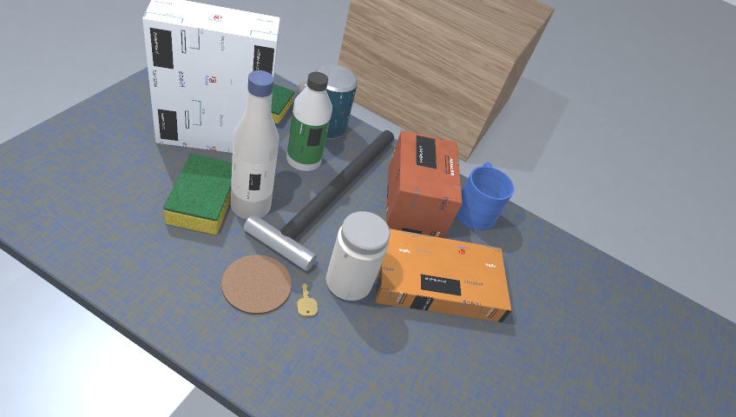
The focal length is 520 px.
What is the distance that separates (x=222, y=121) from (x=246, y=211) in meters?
0.153

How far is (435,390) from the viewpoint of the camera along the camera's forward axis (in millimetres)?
663

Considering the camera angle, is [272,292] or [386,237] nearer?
[386,237]

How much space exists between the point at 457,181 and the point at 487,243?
123 millimetres

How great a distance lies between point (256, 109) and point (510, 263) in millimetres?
460

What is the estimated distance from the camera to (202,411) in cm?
128.8

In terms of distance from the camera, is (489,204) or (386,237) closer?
(386,237)

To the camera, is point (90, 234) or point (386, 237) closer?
point (386, 237)

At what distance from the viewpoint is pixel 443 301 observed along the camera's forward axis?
718mm

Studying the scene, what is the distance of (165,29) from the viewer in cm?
69.1

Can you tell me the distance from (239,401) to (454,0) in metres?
1.807

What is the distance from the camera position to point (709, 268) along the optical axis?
204.0 cm

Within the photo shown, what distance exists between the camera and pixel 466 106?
198.5cm

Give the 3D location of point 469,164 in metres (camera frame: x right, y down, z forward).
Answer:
(0.413, -0.179, 2.138)

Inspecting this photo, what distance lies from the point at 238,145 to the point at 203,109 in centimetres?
15.3

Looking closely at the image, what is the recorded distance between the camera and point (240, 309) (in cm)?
67.4

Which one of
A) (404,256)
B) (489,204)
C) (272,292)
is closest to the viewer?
(272,292)

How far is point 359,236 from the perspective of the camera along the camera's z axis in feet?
2.110

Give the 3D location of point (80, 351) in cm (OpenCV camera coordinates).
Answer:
(-72.4, 35.9, 131.8)

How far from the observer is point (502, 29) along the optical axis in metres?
1.939

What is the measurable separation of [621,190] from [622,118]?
58.0 centimetres

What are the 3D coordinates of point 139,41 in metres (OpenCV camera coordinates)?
(-0.959, -0.701, 2.198)

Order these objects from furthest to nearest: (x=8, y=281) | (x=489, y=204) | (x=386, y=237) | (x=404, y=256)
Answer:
(x=8, y=281) > (x=489, y=204) > (x=404, y=256) > (x=386, y=237)
